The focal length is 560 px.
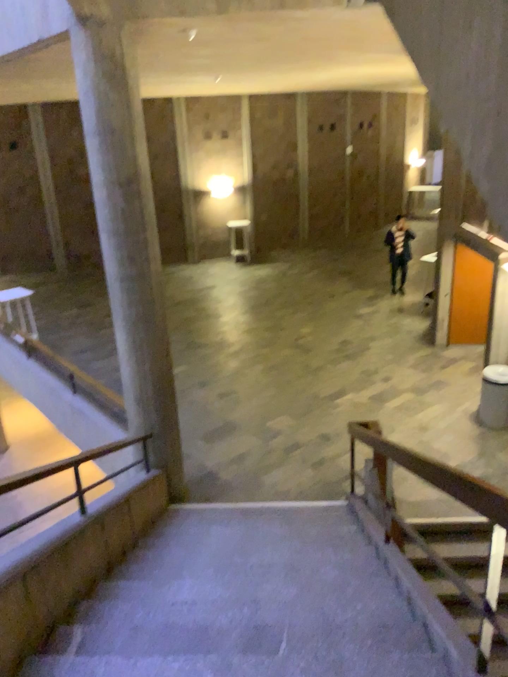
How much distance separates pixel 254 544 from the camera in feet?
13.5

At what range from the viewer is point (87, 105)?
4.73m

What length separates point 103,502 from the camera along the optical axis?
12.5 feet

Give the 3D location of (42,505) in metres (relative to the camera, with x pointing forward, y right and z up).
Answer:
(3.15, -1.18, -0.97)

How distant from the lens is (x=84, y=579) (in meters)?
3.39

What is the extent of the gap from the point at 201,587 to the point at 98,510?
84 cm

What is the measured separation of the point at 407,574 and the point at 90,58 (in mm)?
4504

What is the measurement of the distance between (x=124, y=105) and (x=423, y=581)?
4336 millimetres

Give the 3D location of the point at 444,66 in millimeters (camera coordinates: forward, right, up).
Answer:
(2955, 1007, 1392)

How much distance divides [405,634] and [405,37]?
12.1 ft

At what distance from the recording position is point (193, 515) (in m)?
4.97

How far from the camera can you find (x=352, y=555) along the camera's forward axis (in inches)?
154

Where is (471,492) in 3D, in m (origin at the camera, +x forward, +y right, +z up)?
(2.25, 0.87, -0.64)

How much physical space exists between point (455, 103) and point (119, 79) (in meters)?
3.09

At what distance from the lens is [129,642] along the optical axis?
267cm

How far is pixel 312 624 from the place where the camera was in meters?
2.85

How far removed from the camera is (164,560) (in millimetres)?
3859
